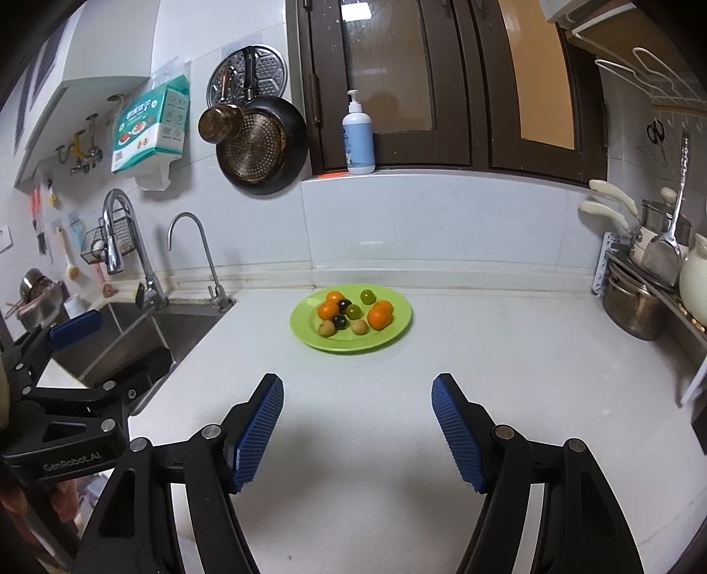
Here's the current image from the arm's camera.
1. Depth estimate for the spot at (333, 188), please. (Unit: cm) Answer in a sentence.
The camera is 52.3 cm from the spot at (333, 188).
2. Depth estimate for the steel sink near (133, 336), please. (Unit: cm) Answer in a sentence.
The camera is 54.0 cm from the steel sink near (133, 336).
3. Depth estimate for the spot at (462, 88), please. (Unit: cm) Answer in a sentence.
The camera is 41.1 cm from the spot at (462, 88).
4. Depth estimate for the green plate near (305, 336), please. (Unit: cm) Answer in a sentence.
The camera is 44.3 cm from the green plate near (305, 336).
